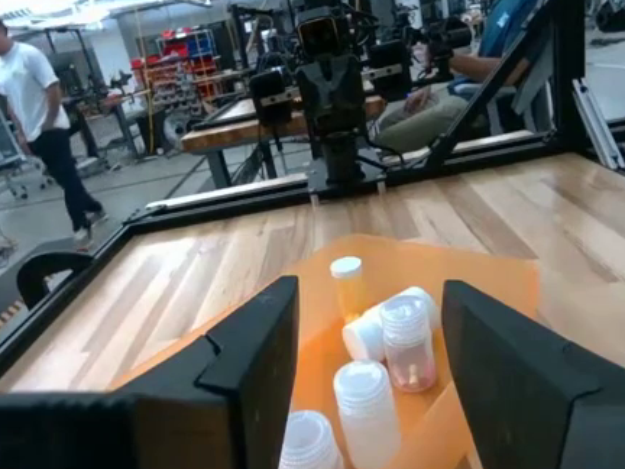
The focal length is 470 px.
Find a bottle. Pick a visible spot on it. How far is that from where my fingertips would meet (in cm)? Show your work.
Where the fingertips would meet: at (378, 304), depth ~ 11.0 cm
Bottle: at (368, 414), depth ~ 27.2 cm
Ahead = object depth - fingertip depth = 27.2 - 11.0 = 16.2 cm
Right of the fingertips ~ 0.9 cm
Down from the fingertips ~ 9.3 cm
Total distance = sqrt(ahead**2 + right**2 + down**2) = sqrt(16.2**2 + 0.9**2 + 9.3**2) = 18.7 cm
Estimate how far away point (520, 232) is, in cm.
54.1
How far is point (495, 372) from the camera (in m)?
0.079
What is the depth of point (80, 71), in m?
4.982
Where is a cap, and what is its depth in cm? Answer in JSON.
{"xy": [346, 267], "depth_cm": 40.2}
